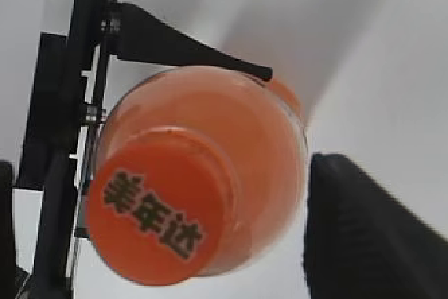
Input: Width of the orange cap at 158,212 greater than 1.8 centimetres?
Output: yes
